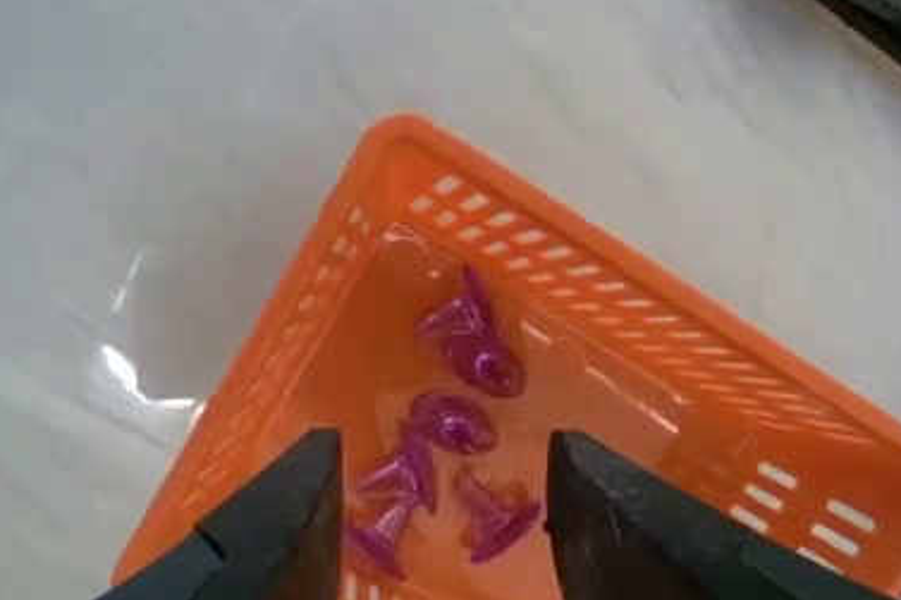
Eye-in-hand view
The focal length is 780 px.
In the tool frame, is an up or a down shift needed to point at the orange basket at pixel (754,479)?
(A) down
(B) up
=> (A) down
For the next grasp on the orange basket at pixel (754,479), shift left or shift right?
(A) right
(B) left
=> (A) right
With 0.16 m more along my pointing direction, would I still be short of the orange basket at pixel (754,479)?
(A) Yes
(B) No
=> (B) No
